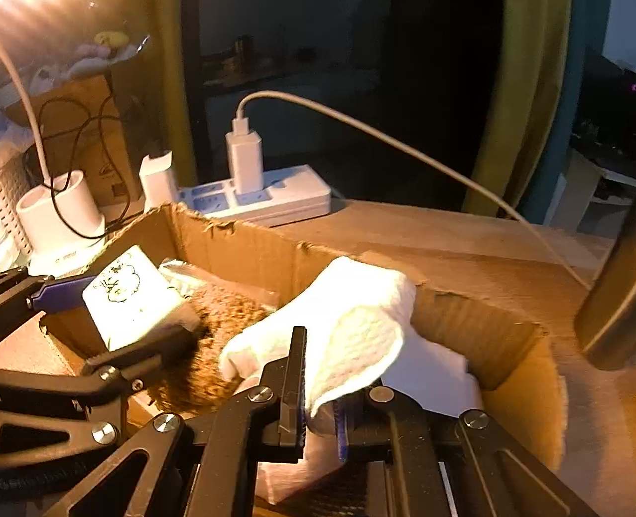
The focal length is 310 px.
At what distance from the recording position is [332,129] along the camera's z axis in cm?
64.8

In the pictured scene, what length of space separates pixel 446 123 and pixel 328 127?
307 millimetres

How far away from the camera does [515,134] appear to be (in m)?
0.582

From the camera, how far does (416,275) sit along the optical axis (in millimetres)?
154

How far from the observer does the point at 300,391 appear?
82 millimetres

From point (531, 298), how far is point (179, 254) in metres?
0.307

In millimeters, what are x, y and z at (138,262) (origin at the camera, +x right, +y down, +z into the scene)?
(-96, 3, 144)

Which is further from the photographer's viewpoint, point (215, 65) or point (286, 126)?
point (286, 126)

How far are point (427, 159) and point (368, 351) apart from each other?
20.3 centimetres

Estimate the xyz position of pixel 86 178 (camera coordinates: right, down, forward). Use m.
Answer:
(-0.289, -0.098, 0.292)

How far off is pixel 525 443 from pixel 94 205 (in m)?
0.410

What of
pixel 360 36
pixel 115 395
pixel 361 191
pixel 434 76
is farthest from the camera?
pixel 361 191

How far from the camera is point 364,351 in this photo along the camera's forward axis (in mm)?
86

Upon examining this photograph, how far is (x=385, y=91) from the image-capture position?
0.622m

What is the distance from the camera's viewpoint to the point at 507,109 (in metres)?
0.550

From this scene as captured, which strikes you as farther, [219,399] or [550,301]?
[550,301]

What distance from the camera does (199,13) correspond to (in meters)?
0.398

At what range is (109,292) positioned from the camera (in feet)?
0.433

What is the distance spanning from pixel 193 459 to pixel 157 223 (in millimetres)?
179

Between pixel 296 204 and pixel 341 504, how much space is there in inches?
9.98

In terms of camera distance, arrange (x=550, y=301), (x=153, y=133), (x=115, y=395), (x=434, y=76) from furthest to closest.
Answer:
(x=434, y=76) > (x=153, y=133) > (x=550, y=301) > (x=115, y=395)

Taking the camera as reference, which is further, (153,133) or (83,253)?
(153,133)

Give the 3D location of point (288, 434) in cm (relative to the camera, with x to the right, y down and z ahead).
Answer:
(-0.7, 4.4, 6.8)
